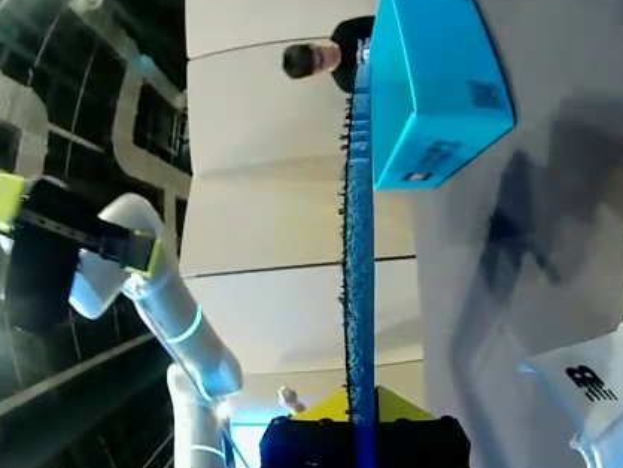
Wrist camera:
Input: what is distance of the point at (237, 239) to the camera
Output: Looks like 1.73 metres.
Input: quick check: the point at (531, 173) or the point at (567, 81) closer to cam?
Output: The point at (567, 81) is closer.
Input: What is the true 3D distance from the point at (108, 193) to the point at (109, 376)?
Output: The distance is about 3.07 metres.
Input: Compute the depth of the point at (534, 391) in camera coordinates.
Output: Somewhere near 0.29 metres.
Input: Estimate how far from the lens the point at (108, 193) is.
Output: Maybe 4.55 metres.
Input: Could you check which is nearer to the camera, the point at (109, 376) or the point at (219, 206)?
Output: The point at (219, 206) is the nearer one.
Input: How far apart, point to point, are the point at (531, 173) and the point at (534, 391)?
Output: Somewhere around 0.29 metres.
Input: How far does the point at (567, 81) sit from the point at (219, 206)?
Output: 1.80 metres or so.
